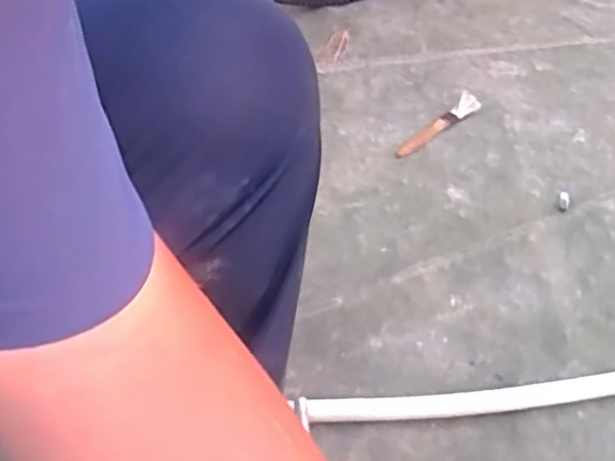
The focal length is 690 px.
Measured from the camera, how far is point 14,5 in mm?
192

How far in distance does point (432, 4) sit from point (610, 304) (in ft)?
2.38

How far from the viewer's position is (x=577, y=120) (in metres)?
0.94

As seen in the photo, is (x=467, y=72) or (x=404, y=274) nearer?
(x=404, y=274)

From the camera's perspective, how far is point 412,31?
1.18m

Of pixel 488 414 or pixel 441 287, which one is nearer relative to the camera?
pixel 488 414

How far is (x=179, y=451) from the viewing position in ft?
0.92

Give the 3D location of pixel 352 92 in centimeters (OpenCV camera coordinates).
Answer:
(7.3, -21.7, 107.9)

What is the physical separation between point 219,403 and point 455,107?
0.77 m

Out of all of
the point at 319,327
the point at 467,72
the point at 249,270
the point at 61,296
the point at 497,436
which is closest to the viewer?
the point at 61,296

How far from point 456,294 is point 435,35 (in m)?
0.56

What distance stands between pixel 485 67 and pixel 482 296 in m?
0.45

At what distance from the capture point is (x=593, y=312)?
28.13 inches

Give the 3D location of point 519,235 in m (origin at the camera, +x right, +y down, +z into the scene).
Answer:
(0.257, 0.006, 0.813)

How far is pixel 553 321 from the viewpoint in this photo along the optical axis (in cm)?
72.0

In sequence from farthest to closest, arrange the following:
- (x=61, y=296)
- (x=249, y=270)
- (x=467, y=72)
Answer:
1. (x=467, y=72)
2. (x=249, y=270)
3. (x=61, y=296)

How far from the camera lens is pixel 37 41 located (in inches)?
8.07

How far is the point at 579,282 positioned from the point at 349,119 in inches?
16.88

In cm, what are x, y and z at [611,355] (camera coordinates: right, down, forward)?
(30.8, 12.7, 67.2)

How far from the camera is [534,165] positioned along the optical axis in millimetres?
888

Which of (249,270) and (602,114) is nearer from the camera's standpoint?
(249,270)

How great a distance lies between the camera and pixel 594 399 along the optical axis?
2.139ft

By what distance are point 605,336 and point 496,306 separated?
119 millimetres
